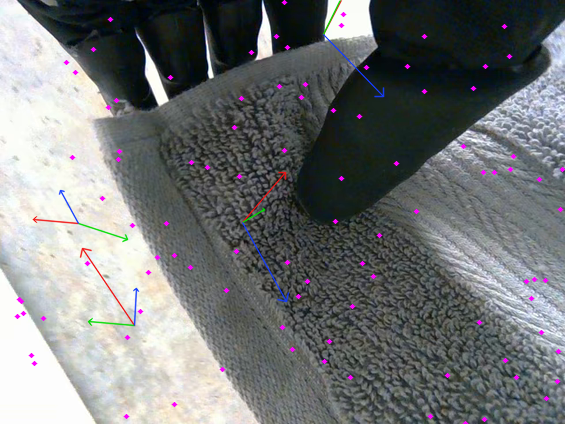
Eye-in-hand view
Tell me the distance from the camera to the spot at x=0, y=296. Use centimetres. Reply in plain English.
From where the picture was taken, the spot at x=0, y=296 is about 50.6 cm away.
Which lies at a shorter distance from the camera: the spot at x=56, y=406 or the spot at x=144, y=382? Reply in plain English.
Looking at the spot at x=56, y=406 and the spot at x=144, y=382, what sits nearer the lens is the spot at x=56, y=406.
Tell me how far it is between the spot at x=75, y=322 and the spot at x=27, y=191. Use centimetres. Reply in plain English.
Going straight from the spot at x=75, y=322 to the spot at x=27, y=191 covers 22.7 cm.
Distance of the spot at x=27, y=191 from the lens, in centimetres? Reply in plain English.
The distance between the lens and the spot at x=27, y=191 is 55.7 cm.
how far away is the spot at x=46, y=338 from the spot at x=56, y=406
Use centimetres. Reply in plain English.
The estimated distance from the spot at x=46, y=338 to the spot at x=56, y=406 is 10.9 cm.
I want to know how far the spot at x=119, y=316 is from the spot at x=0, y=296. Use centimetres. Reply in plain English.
A string stretched from the spot at x=119, y=316 to the spot at x=0, y=296 would measure 16.7 cm.
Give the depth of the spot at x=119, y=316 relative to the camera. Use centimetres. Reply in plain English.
The range from the camera to the spot at x=119, y=316 is 55.7 cm.
